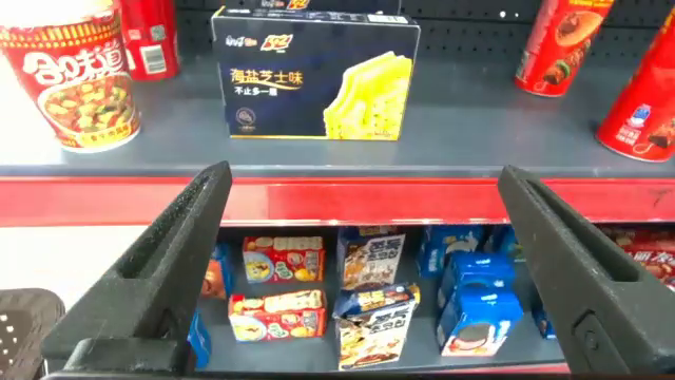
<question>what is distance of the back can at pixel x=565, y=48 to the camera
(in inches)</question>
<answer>15.8</answer>
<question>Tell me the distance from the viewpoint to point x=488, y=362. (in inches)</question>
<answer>22.9</answer>
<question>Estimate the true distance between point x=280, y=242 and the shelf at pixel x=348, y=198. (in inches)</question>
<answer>13.1</answer>
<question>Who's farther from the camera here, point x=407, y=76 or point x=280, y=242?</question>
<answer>point x=280, y=242</answer>
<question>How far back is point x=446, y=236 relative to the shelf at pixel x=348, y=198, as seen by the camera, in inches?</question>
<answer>13.0</answer>
